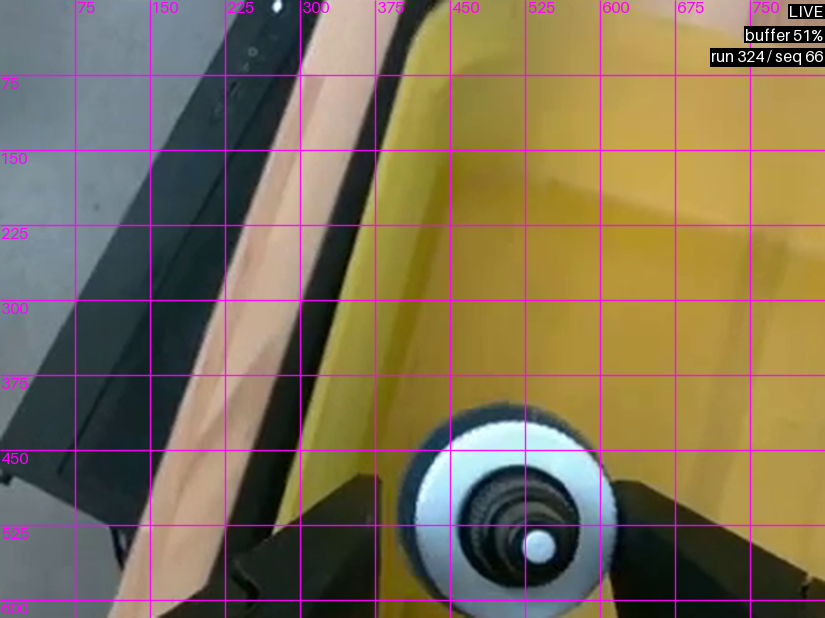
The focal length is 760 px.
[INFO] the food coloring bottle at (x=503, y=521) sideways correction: left by 0.2 cm
